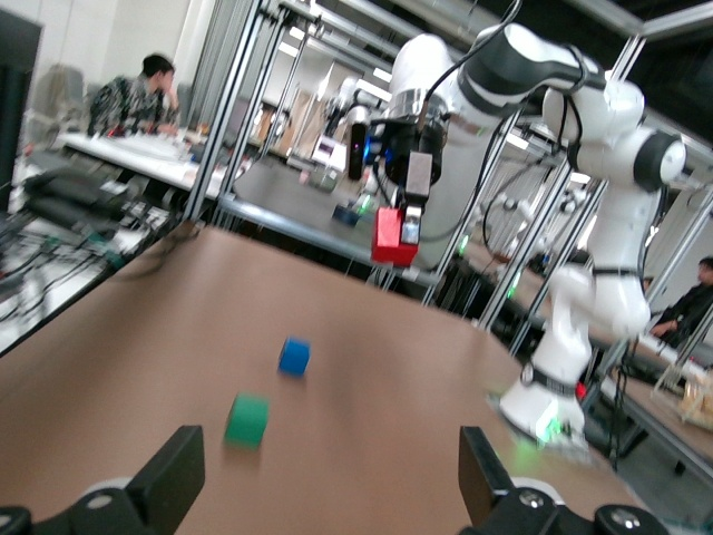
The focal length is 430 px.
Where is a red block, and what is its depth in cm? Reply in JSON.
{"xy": [387, 223], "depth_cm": 61.4}
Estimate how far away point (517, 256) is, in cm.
164.9
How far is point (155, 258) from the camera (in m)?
1.08
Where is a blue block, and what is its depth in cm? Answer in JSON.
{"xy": [295, 350], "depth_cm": 83.7}
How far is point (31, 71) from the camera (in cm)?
80.7
